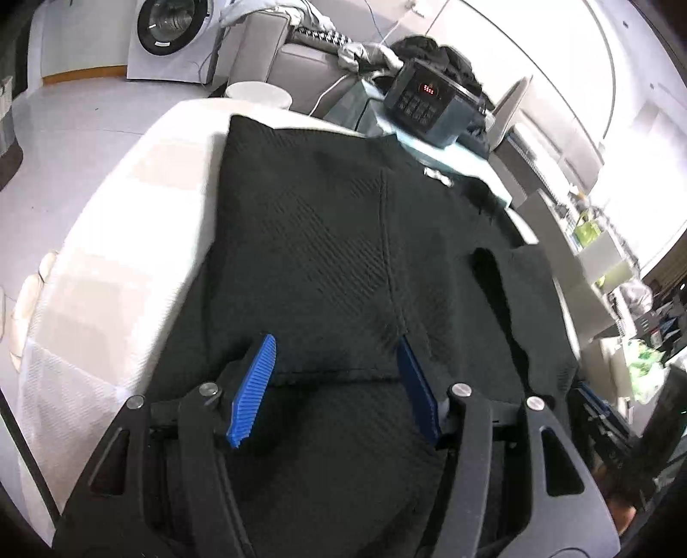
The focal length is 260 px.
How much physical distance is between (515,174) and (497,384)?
2.317 m

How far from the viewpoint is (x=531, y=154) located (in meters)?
1.725

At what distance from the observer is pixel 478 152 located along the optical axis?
1.018 metres

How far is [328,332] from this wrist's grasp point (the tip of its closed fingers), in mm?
32

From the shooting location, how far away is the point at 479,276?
28.1 cm

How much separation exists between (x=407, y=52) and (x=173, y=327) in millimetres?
2079

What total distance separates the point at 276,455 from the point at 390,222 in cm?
21.6

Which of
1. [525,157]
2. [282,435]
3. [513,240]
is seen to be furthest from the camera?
[525,157]

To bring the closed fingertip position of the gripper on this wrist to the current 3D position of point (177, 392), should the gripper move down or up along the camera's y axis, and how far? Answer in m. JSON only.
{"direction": "down", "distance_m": 0.026}

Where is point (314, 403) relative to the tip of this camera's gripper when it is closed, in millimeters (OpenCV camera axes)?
(-12, 38, 3)

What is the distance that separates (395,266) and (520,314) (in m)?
0.193

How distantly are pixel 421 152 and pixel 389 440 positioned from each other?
2.477ft

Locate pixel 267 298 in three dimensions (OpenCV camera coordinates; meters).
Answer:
(-0.044, 0.016, 0.160)

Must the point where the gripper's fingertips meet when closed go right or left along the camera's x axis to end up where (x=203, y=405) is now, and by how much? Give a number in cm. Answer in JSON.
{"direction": "left", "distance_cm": 4.0}

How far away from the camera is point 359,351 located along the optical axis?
0.162 metres

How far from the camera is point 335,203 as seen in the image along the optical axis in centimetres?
23.5

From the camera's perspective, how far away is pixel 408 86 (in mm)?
680

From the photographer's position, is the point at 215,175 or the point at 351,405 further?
the point at 215,175

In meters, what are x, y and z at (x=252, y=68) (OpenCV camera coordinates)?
(-0.466, -1.118, 1.066)

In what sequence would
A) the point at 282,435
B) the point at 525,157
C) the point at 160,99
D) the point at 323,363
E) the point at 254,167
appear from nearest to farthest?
the point at 282,435, the point at 323,363, the point at 254,167, the point at 160,99, the point at 525,157

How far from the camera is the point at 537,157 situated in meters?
1.673

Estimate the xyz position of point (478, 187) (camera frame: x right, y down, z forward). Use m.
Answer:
(0.250, -0.151, 0.405)

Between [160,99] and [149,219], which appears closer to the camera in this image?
[149,219]

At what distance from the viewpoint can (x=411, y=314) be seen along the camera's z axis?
0.196 m

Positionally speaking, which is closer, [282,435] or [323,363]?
[282,435]

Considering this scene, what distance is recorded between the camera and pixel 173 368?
114 millimetres

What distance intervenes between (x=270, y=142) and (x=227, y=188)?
87 millimetres
